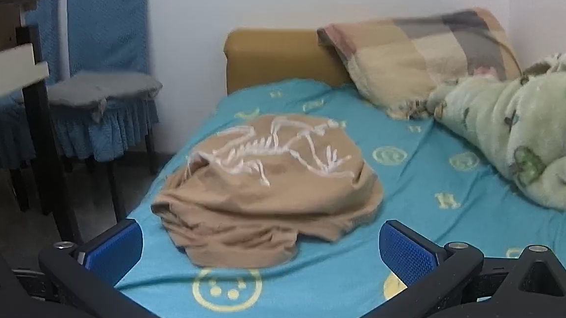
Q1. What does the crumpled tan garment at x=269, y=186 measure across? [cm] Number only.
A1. 29.4

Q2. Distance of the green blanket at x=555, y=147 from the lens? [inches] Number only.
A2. 19.2

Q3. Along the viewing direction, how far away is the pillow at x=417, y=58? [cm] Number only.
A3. 102.7

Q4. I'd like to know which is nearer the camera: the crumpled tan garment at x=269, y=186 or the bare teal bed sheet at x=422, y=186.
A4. crumpled tan garment

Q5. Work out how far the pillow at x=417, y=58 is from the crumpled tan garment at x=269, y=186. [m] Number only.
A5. 0.781

